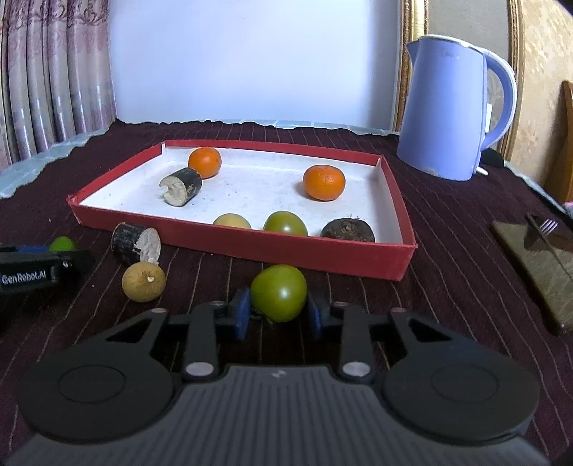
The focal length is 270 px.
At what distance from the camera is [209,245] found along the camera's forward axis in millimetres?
199

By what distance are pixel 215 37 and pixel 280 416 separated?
1050 millimetres

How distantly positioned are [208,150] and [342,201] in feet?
0.577

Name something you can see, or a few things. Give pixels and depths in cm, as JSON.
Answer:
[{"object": "green tomato", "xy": [278, 292], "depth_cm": 12.7}, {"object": "yellow fruit", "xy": [232, 220], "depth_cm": 20.2}, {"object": "dark cane stub", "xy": [181, 186], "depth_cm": 25.6}, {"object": "blue kettle", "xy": [448, 108], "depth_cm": 32.1}, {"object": "tan round fruit", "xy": [144, 281], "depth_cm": 15.4}, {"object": "dark brown fruit", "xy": [347, 229], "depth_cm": 19.6}]

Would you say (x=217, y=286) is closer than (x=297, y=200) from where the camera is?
Yes

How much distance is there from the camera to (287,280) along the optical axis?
0.430 feet

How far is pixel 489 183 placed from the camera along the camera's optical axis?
0.360 m

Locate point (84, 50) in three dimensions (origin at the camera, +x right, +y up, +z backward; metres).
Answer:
(-0.887, 0.811, -0.757)

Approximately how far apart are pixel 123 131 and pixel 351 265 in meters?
0.720

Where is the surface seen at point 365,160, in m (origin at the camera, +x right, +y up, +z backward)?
(0.110, 0.087, -0.320)

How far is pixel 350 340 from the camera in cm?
7.0

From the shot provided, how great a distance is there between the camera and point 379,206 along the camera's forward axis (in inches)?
10.59

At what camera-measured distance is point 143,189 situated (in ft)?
1.000

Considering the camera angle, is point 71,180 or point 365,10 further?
point 365,10

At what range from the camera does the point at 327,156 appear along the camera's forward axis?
0.330 metres

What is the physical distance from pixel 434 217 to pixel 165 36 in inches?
43.79

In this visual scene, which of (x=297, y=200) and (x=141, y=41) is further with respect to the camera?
(x=141, y=41)

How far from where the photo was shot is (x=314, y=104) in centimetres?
82.4
